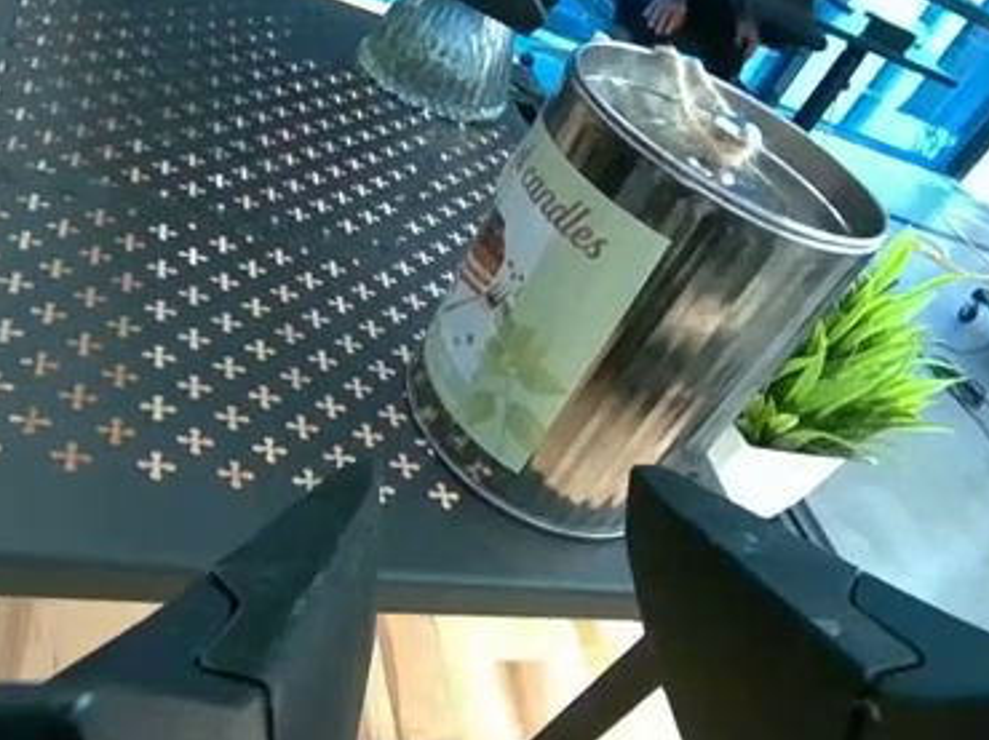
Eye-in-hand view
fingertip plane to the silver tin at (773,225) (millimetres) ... 57
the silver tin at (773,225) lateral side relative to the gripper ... right
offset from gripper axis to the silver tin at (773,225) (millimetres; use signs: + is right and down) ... (50, -22)
